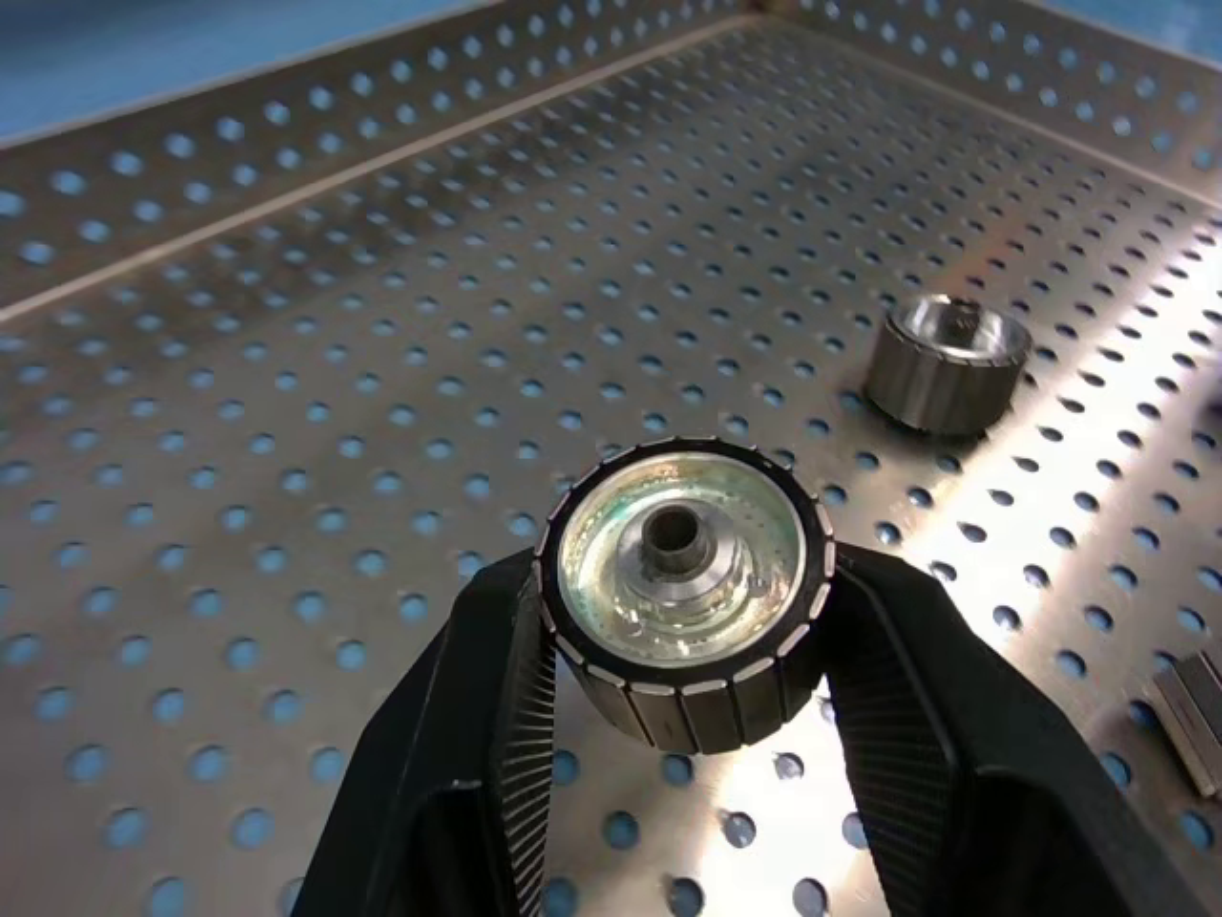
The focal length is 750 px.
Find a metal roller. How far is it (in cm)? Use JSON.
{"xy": [948, 362], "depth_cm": 19.4}
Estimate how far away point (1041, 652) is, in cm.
16.8
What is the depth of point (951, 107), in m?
0.334
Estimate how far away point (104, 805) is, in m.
0.138
